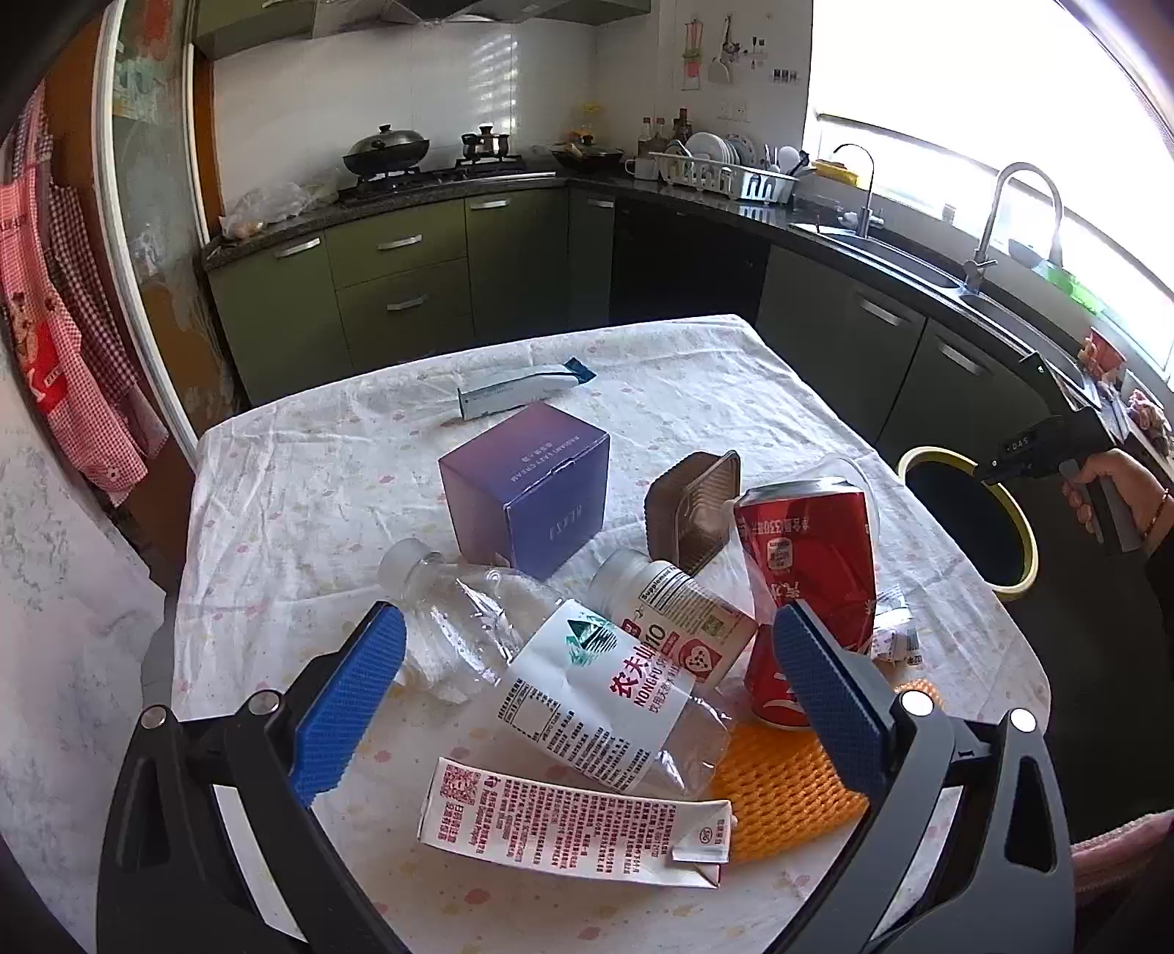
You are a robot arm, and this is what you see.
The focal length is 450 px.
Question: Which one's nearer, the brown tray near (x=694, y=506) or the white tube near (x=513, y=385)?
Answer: brown tray

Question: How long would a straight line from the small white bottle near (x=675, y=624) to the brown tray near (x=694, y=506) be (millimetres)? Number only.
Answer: 69

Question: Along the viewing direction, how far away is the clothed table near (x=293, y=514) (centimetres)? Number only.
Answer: 29.1

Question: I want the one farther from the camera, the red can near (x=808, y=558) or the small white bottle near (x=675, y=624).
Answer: small white bottle

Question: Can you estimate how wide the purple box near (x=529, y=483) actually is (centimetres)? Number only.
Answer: 9.8

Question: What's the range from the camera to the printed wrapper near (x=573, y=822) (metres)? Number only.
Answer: 0.128

